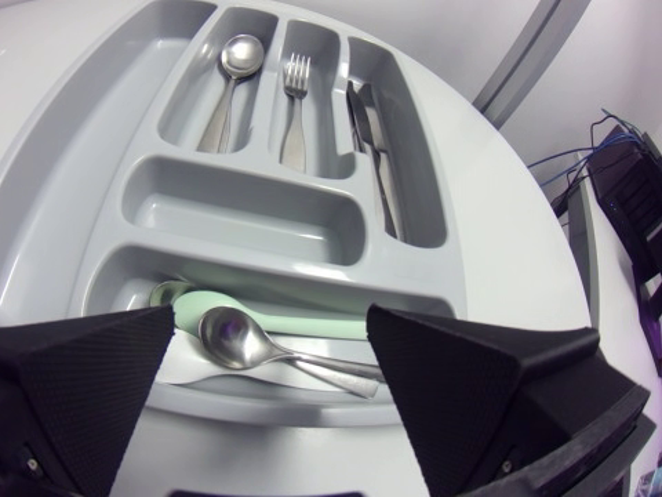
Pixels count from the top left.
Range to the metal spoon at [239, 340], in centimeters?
I'd say 13.7 centimeters.

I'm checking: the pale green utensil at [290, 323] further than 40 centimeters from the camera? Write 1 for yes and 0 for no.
0

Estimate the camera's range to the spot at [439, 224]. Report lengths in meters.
0.199 meters or so.

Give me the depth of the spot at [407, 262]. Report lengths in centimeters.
Close to 16.9 centimeters.

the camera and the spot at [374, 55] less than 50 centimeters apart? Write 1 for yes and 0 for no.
1

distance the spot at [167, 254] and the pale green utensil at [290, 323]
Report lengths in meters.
Straight line: 0.074 meters.

